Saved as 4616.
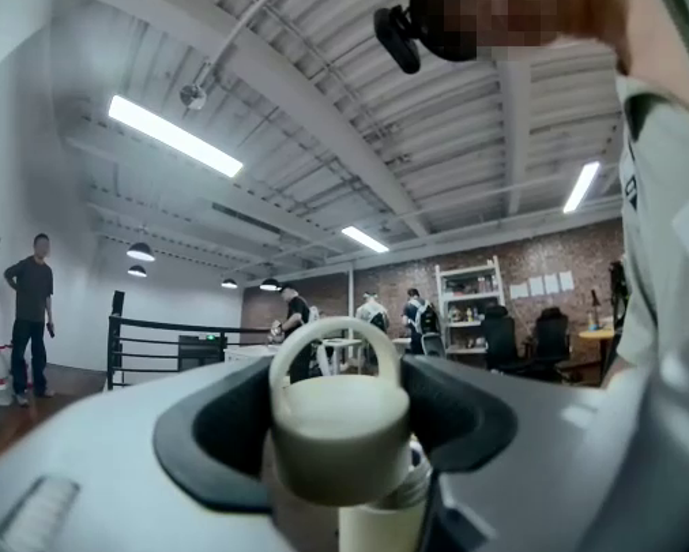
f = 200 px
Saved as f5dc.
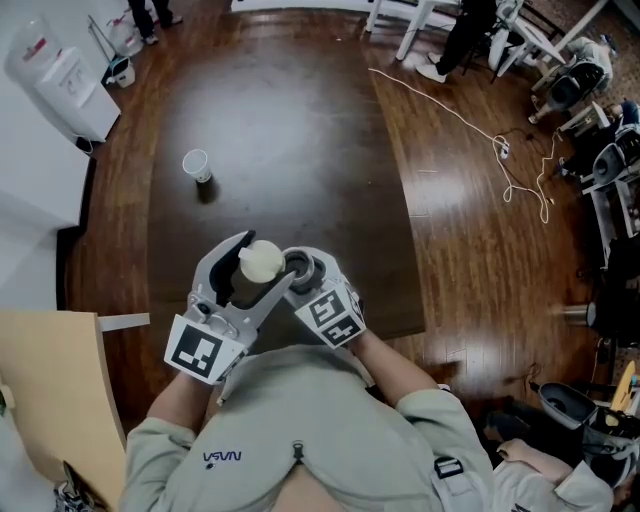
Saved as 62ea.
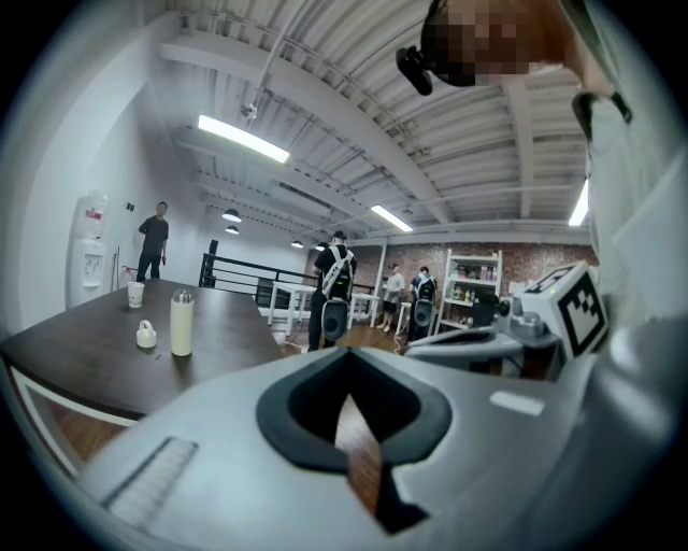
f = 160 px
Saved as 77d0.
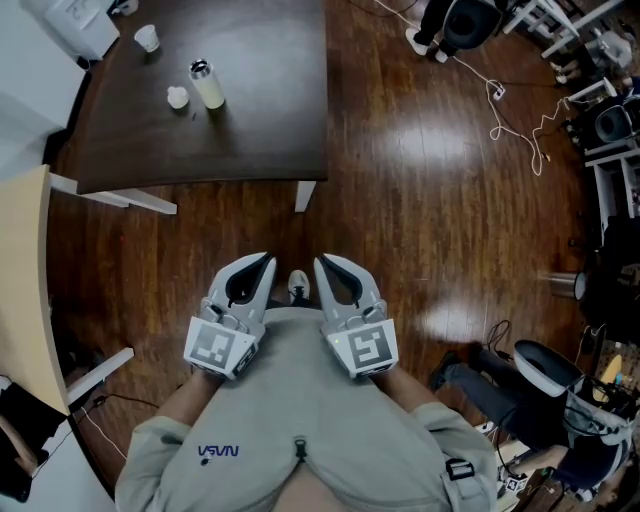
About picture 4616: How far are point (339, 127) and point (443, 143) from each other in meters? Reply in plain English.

Measured point to point, point (339, 127) and point (443, 143) are 1.18m apart.

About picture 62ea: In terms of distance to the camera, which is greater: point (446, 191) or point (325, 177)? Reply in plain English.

Between point (446, 191) and point (325, 177), the object deeper in the scene is point (325, 177).

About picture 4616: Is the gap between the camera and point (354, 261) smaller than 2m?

No

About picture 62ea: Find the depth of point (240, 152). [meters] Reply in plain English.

From the lens, point (240, 152) is about 2.15m away.

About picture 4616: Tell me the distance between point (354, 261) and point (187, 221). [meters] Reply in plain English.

The segment joining point (354, 261) and point (187, 221) has a length of 3.78m.

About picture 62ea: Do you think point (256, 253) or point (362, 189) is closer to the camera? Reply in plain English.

Comparing how far point (256, 253) and point (362, 189) are from the camera, the nearer is point (362, 189).

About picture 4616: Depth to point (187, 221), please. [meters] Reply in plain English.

Relative to the camera, point (187, 221) sits at a depth of 3.38m.

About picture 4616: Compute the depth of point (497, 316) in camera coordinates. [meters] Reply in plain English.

The z-distance from the camera to point (497, 316) is 2.52m.

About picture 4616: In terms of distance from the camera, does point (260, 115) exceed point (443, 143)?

No

